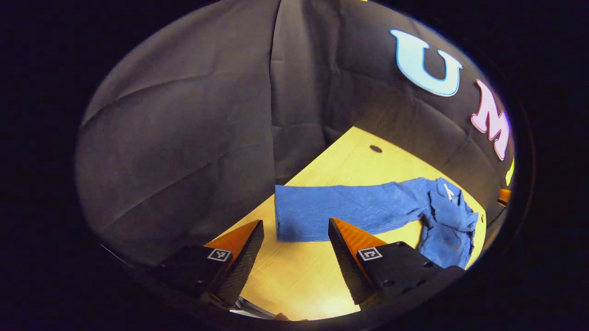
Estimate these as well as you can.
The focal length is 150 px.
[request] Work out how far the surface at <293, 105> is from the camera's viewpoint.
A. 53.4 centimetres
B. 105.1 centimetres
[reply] A
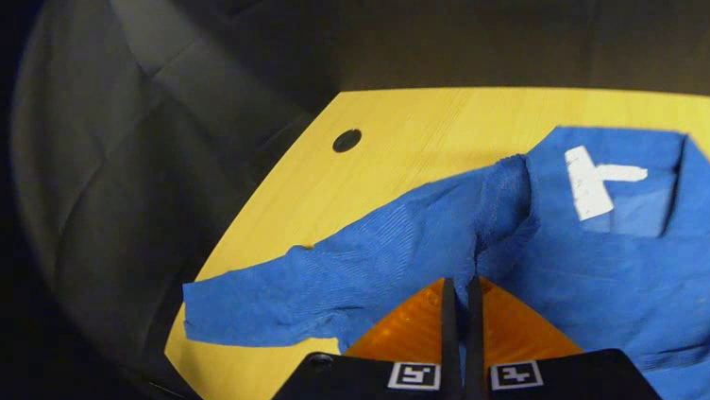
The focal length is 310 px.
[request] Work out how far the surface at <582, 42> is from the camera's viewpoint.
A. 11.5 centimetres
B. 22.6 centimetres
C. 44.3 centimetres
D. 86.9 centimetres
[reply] B
